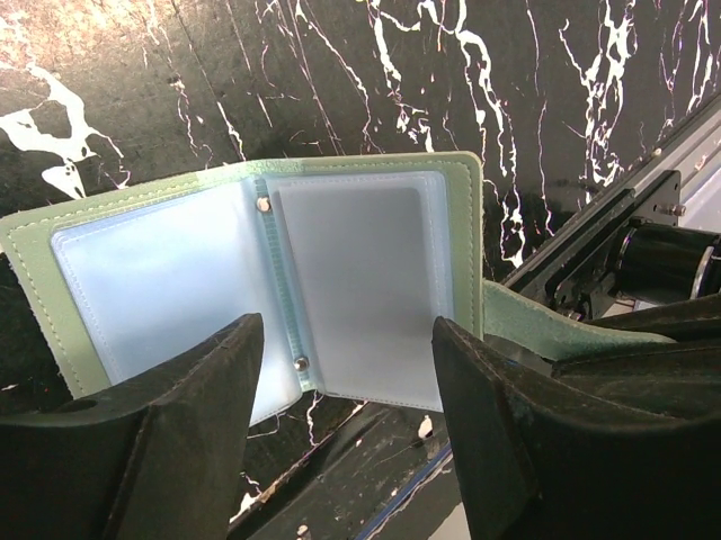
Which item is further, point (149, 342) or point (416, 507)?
point (416, 507)

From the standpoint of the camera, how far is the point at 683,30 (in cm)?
33.6

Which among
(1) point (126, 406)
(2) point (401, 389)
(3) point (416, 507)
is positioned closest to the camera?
(1) point (126, 406)

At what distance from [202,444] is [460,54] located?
20.1 cm

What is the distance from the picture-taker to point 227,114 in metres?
0.153

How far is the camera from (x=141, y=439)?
6.3cm

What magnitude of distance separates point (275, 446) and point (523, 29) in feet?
0.802

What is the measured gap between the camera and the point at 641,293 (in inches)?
13.28

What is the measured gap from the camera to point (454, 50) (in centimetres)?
20.6

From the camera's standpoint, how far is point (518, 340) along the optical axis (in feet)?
0.449

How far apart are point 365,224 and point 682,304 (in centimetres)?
9.0

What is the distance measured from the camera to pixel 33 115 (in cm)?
12.2

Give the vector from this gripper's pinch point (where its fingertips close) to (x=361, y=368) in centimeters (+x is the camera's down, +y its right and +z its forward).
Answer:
(1.8, 0.5, 2.1)

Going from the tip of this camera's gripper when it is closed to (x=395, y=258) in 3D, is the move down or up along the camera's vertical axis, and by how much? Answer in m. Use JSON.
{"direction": "up", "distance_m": 0.023}

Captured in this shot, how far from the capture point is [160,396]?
0.259 feet

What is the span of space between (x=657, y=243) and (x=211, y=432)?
351 millimetres

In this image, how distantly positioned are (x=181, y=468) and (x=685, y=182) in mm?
505

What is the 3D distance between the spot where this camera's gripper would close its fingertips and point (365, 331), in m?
0.015

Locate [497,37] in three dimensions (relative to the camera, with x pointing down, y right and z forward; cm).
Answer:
(-11.9, 7.3, 22.1)

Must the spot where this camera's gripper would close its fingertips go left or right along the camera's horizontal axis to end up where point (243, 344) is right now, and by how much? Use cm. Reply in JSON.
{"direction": "left", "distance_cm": 2.8}

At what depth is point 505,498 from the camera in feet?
0.258

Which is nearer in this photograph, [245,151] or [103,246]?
[103,246]

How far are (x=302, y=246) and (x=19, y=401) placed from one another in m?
0.102

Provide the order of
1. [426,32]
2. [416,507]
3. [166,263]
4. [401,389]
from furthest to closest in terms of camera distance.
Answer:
[416,507], [426,32], [401,389], [166,263]

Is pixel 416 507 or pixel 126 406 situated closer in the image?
pixel 126 406

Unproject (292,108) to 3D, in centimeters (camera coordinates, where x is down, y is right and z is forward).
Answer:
(-6.2, -2.3, 16.6)

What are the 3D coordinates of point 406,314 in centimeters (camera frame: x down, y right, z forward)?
(1.4, 1.9, 15.2)
